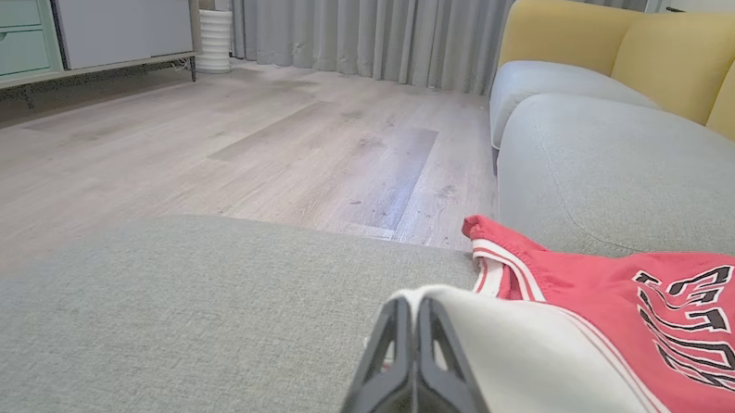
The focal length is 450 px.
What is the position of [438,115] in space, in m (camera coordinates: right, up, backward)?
(0.405, 0.503, -2.615)

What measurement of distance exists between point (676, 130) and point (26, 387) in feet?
4.106

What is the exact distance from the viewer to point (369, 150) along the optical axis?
1896 millimetres

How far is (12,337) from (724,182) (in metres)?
0.854

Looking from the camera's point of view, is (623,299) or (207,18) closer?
(623,299)

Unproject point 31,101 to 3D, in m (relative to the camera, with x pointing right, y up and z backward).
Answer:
(-1.364, 0.420, -2.018)

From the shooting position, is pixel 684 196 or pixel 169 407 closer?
pixel 169 407

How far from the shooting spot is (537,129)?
104.5 cm

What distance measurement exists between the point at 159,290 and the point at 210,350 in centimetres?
7.3

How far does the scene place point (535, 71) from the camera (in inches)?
76.06

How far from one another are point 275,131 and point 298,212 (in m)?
0.818

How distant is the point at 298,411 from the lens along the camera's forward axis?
199 mm

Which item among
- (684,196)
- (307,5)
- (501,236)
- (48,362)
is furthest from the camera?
(307,5)

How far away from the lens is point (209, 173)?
4.944 ft

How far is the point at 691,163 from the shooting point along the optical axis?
749mm

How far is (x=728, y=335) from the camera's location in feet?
0.774

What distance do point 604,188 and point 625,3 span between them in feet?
10.208

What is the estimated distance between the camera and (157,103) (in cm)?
227.6

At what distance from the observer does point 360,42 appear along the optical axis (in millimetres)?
3544

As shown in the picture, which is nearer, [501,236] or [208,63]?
[501,236]

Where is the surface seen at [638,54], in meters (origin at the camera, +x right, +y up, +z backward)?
(1.246, 0.705, -2.080)

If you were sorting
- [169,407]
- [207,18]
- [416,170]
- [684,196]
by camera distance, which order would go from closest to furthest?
[169,407] < [684,196] < [416,170] < [207,18]

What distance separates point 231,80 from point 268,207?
6.118 feet
